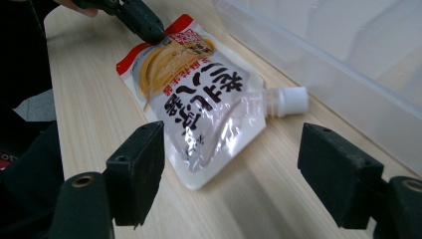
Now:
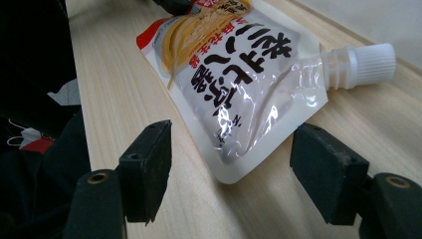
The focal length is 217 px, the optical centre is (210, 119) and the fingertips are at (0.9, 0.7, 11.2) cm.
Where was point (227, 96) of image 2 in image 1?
[193, 120]
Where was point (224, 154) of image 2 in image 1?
[190, 166]
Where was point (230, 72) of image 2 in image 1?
[196, 100]
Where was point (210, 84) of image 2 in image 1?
[180, 109]
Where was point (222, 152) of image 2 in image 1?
[189, 164]
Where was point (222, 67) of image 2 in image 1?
[189, 96]
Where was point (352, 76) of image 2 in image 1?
[282, 108]
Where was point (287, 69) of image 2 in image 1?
[238, 100]
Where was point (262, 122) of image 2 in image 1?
[219, 141]
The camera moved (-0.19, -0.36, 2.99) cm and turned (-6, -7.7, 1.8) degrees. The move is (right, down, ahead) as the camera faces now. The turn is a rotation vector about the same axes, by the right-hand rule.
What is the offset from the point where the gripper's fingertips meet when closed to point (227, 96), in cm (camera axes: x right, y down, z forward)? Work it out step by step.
In image 1: (193, 120)
Lens distortion: small
Corrected for the turn = (193, 120) rotated by (6, 7.7, -1.8) degrees = (222, 97)
Disparity in x = 222 − 227 = -5 px, too small to triangulate
Depth by eye ≈ 11.4 cm
Right of the camera = (x − centre x) × depth / focal length = (227 − 210) × 11.4 / 217 = 0.9 cm
Down from the camera = (y − centre y) × depth / focal length = (96 − 119) × 11.4 / 217 = -1.2 cm
From the fingertips = (right, down, depth) − fingertips = (0.9, -1.2, 11.4) − (0.9, 0.7, 11.2) = (0.0, -1.9, 0.2) cm
Is that point where the fingertips would close? maybe
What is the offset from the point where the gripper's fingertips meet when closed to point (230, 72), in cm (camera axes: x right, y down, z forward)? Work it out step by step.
In image 1: (196, 100)
Lens distortion: small
Corrected for the turn = (196, 100) rotated by (6, 7.7, -1.8) degrees = (224, 77)
Disparity in x = 224 − 230 = -6 px, too small to triangulate
Depth by eye ≈ 11.6 cm
Right of the camera = (x − centre x) × depth / focal length = (230 − 210) × 11.6 / 217 = 1.1 cm
Down from the camera = (y − centre y) × depth / focal length = (72 − 119) × 11.6 / 217 = -2.5 cm
From the fingertips = (right, down, depth) − fingertips = (1.1, -2.5, 11.6) − (0.9, 0.7, 11.2) = (0.2, -3.2, 0.4) cm
Is that point where the fingertips would close? no
